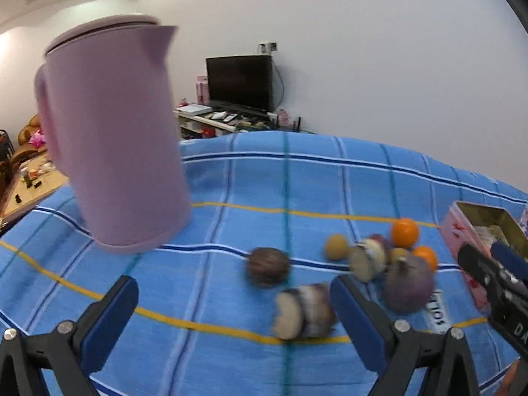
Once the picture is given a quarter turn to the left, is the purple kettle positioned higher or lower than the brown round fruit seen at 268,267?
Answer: lower
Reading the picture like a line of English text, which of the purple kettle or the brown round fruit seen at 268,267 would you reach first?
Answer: the purple kettle
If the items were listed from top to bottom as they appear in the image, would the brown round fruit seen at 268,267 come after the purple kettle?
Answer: yes
